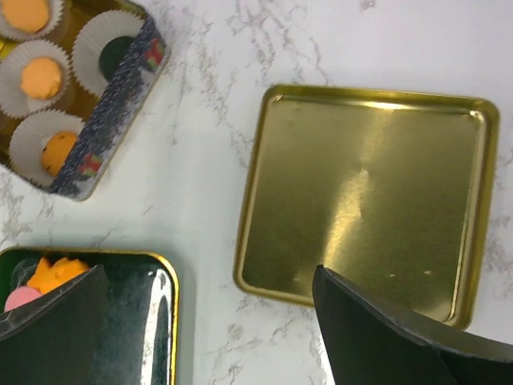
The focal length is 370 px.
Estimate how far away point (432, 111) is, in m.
0.287
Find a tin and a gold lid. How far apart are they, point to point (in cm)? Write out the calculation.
Tin: at (121, 111), depth ≈ 31.8 cm
Gold lid: at (366, 207), depth ≈ 29.1 cm
Difference across the image ≈ 21.6 cm
Depth difference = 31.8 - 29.1 = 2.7 cm
Total distance = sqrt(difference across the image^2 + depth difference^2) = sqrt(21.6^2 + 2.7^2) = 21.8 cm
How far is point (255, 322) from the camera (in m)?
0.304
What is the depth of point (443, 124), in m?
0.285
